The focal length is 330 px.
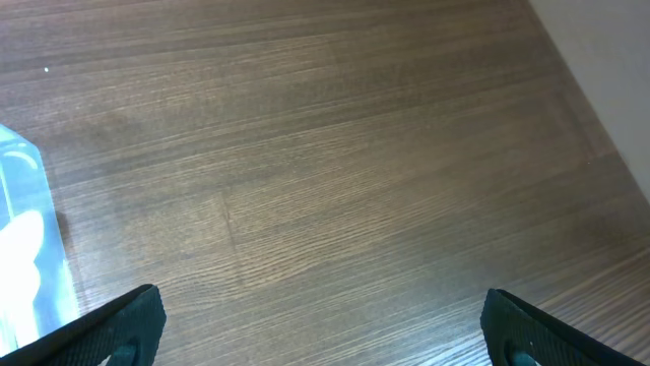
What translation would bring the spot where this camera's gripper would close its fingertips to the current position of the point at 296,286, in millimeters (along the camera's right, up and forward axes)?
(-25, -65, 222)

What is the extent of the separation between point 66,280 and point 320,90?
30.7 cm

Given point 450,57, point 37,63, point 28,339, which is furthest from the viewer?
point 450,57

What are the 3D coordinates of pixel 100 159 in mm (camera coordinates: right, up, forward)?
(-217, 22, 319)

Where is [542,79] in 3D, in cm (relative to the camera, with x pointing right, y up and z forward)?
(29.9, 13.8, 44.1)

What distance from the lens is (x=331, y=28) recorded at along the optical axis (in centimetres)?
40.7

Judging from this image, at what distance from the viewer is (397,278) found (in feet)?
1.097

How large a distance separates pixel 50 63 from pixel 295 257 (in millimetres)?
322

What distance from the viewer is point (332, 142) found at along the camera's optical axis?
1.194 ft

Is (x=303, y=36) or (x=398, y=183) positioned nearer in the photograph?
(x=398, y=183)

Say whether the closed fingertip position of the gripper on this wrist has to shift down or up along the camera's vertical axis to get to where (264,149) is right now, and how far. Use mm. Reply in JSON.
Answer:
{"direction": "up", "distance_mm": 68}

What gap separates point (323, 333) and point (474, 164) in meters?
0.254

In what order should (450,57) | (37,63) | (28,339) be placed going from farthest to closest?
(450,57)
(37,63)
(28,339)

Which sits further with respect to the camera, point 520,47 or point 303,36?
point 520,47

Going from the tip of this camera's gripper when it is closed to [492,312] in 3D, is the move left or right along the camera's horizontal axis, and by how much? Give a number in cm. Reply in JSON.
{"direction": "right", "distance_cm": 4.7}

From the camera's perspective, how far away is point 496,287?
0.348 m

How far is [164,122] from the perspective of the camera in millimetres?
339

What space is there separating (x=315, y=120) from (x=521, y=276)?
0.283m

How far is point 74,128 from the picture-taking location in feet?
1.059

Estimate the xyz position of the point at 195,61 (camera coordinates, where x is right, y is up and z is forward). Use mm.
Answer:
(-141, 134, 364)

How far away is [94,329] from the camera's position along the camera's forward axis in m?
0.068

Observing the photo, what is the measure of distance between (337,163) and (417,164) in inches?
3.67

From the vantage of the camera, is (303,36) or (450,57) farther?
(450,57)

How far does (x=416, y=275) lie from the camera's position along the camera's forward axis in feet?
1.110

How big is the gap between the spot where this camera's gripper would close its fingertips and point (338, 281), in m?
0.238

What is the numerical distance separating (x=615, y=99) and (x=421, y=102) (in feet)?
0.847

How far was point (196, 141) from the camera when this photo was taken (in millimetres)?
339
